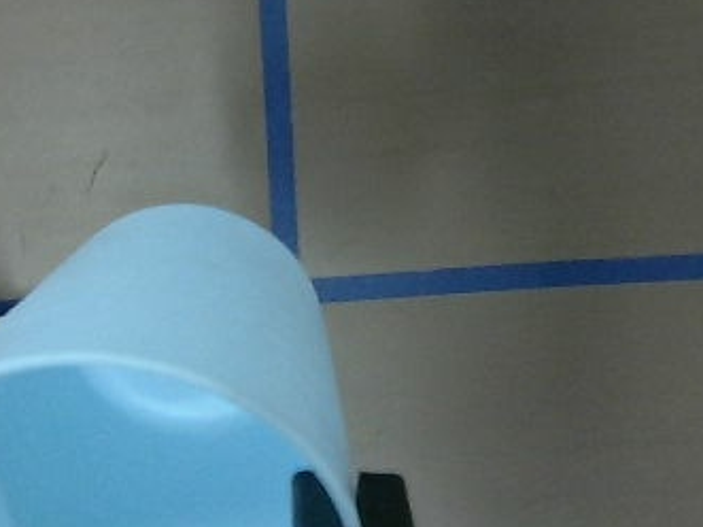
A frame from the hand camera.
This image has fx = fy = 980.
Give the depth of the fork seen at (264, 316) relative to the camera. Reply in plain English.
I can't find the fork in this picture.
Compare the depth of the spot at (181, 453) and the spot at (540, 275). Which is farther? Reply in plain English.
In this photo, of the spot at (181, 453) and the spot at (540, 275), the more distant one is the spot at (540, 275).
How far from the spot at (476, 511) is the spot at (447, 217)? Reply in plain English.
The spot at (447, 217) and the spot at (476, 511) are 4.8 in apart.
Could you check if the cup wall seen at (113, 451) is closer to the camera than 18 in?
Yep.
